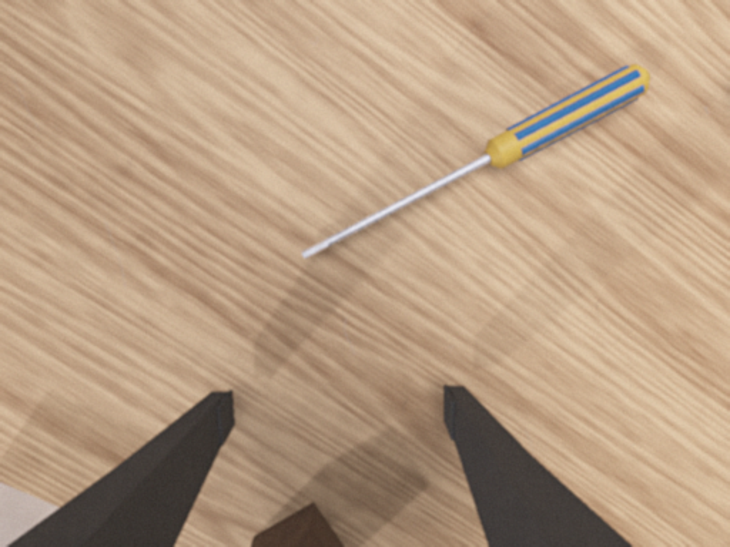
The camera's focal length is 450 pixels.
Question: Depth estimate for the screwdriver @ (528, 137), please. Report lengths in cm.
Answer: 15.6 cm

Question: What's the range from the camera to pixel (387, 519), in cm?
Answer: 19.0 cm

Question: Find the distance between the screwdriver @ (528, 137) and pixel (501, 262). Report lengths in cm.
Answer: 4.7 cm

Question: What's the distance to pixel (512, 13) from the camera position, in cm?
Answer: 16.1 cm

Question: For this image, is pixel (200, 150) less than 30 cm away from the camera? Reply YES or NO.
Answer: YES

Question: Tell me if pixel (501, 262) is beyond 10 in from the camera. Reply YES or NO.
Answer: NO

